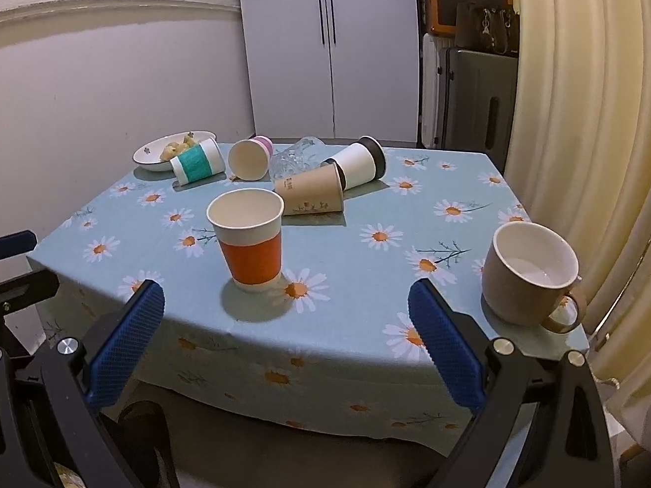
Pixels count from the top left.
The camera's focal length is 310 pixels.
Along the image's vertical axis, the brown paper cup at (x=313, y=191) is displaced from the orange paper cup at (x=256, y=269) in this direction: up.
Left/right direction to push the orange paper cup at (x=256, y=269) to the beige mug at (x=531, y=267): right.
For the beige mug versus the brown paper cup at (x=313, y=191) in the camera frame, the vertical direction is down.
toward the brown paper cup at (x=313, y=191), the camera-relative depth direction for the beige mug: farther
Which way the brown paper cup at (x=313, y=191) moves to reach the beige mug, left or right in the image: right.
